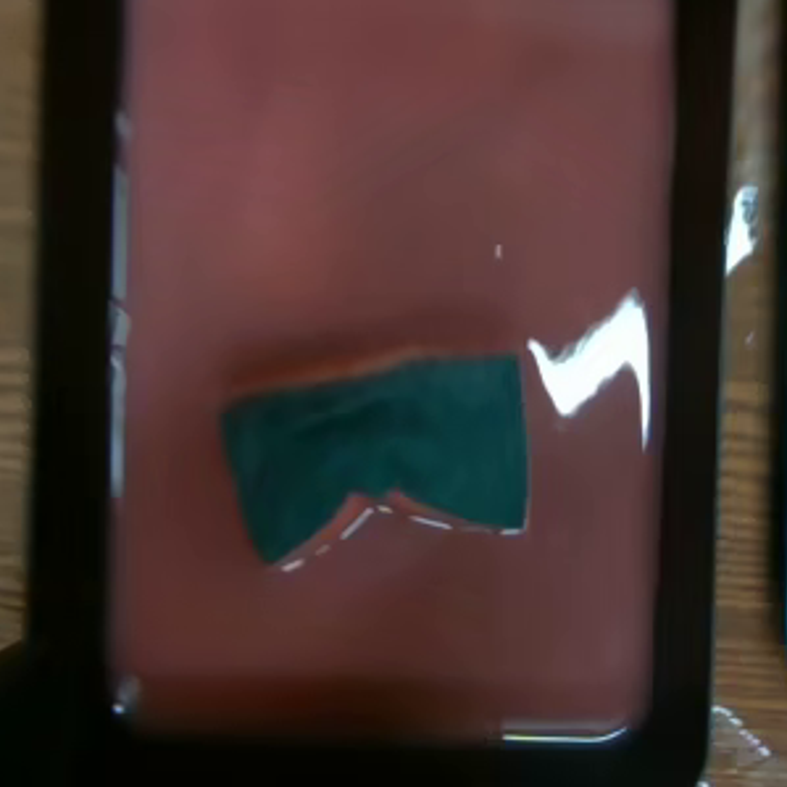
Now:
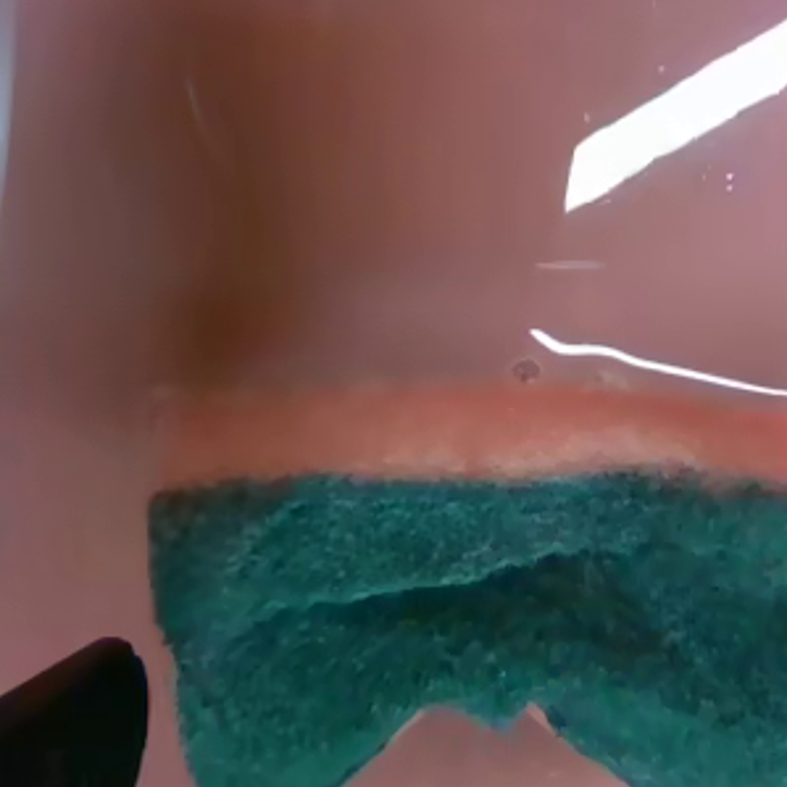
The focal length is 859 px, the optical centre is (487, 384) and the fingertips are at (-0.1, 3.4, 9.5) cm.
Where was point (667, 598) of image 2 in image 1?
[432, 405]
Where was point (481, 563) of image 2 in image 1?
[351, 404]
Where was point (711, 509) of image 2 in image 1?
[445, 368]
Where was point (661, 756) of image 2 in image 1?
[443, 481]
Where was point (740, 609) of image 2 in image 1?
[466, 407]
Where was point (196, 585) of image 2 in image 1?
[240, 437]
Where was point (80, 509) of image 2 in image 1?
[187, 434]
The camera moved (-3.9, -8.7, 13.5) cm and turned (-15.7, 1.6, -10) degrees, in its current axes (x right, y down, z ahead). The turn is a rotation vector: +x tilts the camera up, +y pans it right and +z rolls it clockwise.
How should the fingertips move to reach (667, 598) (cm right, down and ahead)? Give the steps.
Same point in image 1: (432, 405)
Lens distortion: small
Without the rotation = (432, 405) rotated by (15.7, -1.6, 10) degrees = (424, 153)
Disparity in y = 153 - 598 = -445 px
Pixels from centre = 153 - 384 = -231 px
Depth = (focal length * move down - pixels from centre * move ahead) / disparity = (859 * (-8.7) - (-231) * 13.5) / (-445) = (-7473.3 - (-3118.5)) / (-445) = -4354.8 / (-445) = 9.8 cm
Right of the camera = (x - centre x) * depth / focal length = (667 - 487) * 9.8 / 859 = 2.1 cm
Down from the camera = (y - centre y) * depth / focal length = (598 - 384) * 9.8 / 859 = 2.4 cm
Offset = (right, down, depth) - fingertips = (2.1, 2.4, 9.8) - (-0.1, 3.4, 9.5) = (2.2, -1.0, 0.3) cm
Between the fingers? maybe
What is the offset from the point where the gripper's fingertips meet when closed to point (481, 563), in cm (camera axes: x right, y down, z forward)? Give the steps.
Same point in image 1: (351, 404)
Lens distortion: small
Without the rotation = (351, 404) rotated by (15.7, -1.6, 10) degrees = (341, 137)
Disparity in y = 137 - 563 = -426 px
Pixels from centre = 137 - 384 = -247 px
Depth = (focal length * move down - pixels from centre * move ahead) / disparity = (859 * (-8.7) - (-247) * 13.5) / (-426) = (-7473.3 - (-3334.5)) / (-426) = -4138.8 / (-426) = 9.7 cm
Right of the camera = (x - centre x) * depth / focal length = (481 - 487) * 9.7 / 859 = -0.1 cm
Down from the camera = (y - centre y) * depth / focal length = (563 - 384) * 9.7 / 859 = 2.0 cm
Offset = (right, down, depth) - fingertips = (-0.1, 2.0, 9.7) - (-0.1, 3.4, 9.5) = (0.0, -1.4, 0.2) cm
Between the fingers? maybe
